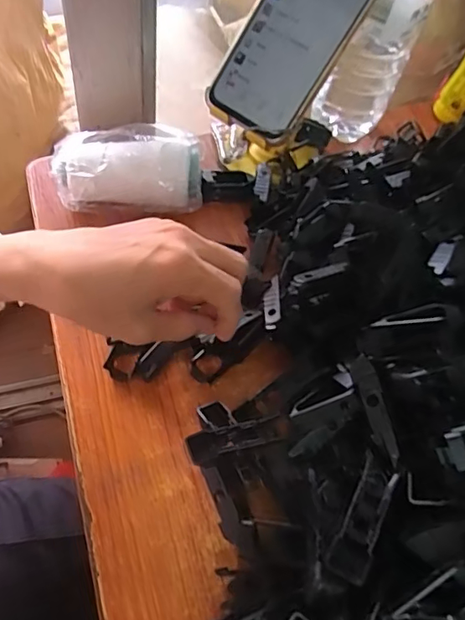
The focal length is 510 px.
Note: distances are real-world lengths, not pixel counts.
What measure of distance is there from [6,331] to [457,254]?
872 mm

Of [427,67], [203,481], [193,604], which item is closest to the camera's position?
[193,604]

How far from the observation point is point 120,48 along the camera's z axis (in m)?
0.409

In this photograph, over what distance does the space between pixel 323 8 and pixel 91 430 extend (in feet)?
1.120

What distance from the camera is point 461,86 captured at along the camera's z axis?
0.521m

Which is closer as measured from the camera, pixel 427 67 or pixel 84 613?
pixel 84 613

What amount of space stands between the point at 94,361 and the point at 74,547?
0.562ft

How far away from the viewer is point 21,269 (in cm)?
24.8

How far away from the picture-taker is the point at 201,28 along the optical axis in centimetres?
95.5

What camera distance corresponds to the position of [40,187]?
0.430m

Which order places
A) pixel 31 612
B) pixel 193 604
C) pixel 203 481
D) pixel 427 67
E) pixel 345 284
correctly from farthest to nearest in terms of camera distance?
pixel 427 67
pixel 31 612
pixel 345 284
pixel 203 481
pixel 193 604

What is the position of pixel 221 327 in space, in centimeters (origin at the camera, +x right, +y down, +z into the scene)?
(-0.8, 1.1, 29.9)

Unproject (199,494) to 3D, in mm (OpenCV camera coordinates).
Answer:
(-21, 115, 313)

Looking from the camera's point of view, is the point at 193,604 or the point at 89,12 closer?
the point at 193,604

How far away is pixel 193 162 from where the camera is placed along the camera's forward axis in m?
0.408

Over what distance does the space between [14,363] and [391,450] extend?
0.831 m

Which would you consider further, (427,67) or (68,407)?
(427,67)

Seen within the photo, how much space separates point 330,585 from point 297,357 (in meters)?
0.141

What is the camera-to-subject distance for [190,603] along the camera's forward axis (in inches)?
11.00

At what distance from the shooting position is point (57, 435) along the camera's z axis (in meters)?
0.908

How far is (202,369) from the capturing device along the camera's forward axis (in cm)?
35.8

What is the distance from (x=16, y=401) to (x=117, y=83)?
0.670m

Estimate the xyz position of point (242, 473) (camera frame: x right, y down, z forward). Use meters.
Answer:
(0.005, 0.100, 0.310)
